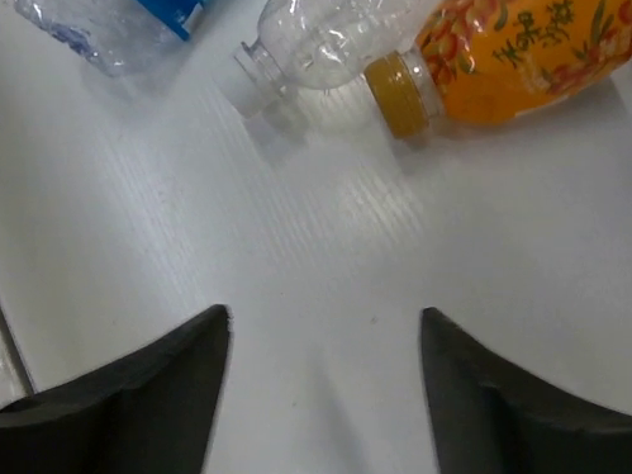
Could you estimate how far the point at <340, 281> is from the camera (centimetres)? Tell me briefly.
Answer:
The range from the camera to the point at <340, 281> is 26.9 centimetres.
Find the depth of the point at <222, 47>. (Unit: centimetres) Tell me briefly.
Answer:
From the viewpoint of this photo, the point at <222, 47> is 29.6 centimetres away.
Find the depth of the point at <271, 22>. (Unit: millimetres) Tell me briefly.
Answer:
The point at <271, 22> appears at a camera distance of 240 millimetres.
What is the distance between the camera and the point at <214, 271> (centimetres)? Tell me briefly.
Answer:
The point at <214, 271> lies at roughly 28.3 centimetres from the camera.
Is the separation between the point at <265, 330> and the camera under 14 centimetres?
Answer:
no
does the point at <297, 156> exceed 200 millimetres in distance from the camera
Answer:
yes
